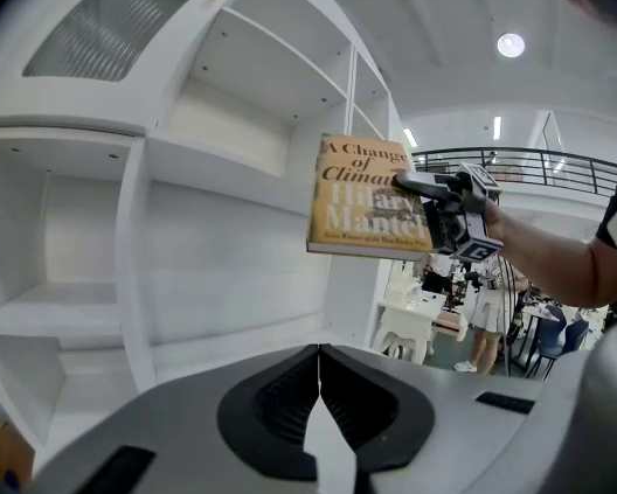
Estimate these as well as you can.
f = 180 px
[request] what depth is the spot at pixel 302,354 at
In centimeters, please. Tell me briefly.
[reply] 8.8 centimetres from the camera.
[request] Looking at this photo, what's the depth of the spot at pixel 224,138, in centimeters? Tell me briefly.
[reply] About 44.0 centimetres.
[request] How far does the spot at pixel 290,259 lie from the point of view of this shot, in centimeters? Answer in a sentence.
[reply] That's 66.1 centimetres.
